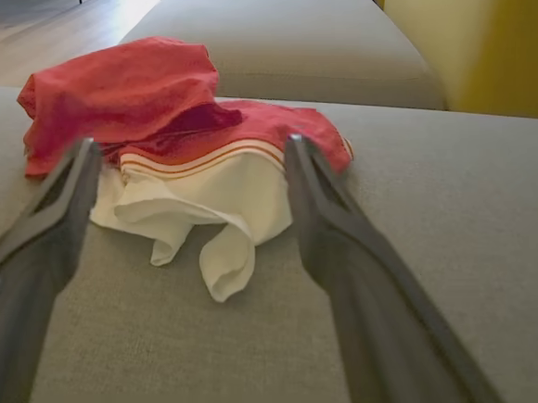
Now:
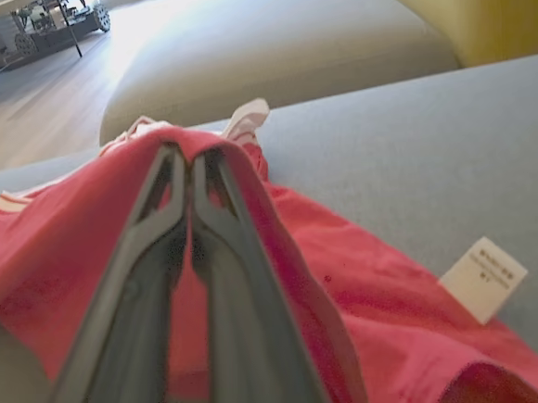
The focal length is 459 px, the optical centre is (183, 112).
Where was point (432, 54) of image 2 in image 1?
[425, 92]
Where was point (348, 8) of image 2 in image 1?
[358, 30]
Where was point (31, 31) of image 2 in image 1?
out of view
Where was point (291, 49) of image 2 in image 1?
[300, 51]
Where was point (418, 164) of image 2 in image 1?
[402, 178]
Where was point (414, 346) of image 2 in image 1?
hidden
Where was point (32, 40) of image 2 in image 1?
out of view
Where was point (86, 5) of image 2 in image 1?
out of view
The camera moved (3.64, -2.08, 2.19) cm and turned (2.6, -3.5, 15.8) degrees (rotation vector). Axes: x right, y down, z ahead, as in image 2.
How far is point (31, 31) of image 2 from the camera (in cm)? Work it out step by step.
Match in image 1: out of view, so can't triangulate
Estimated depth ~ 322.6 cm
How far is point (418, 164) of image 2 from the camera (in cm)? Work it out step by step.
Match in image 1: (402, 178)
Lens distortion: small
With the camera's turn undone = (402, 178) rotated by (-2.6, 3.5, -15.8) degrees = (451, 133)
Shift in x = 451 - 418 = 33 px
Pixels from centre = 451 - 183 = 268 px
Depth = (focal length * move right - pixels from centre * move ahead) / shift = (459 * 3.64 - 268 * 2.19) / 33 = (1670.76 - 586.92) / 33 = 1083.84 / 33 = 32.8 cm
